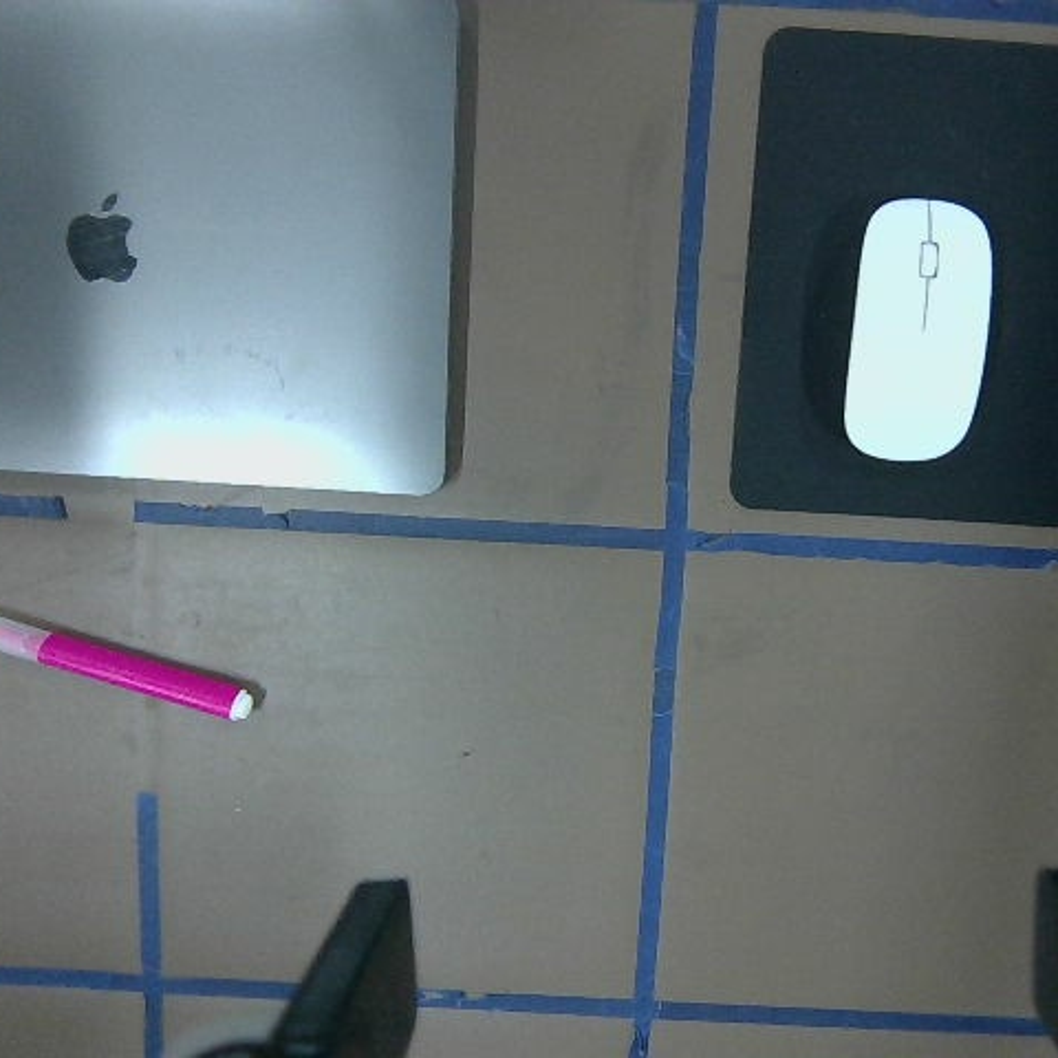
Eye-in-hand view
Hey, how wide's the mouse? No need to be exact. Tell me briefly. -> From the image, the width of the mouse is estimated at 6 cm.
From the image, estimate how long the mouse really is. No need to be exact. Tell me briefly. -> The physical length of the mouse comes to roughly 11 cm.
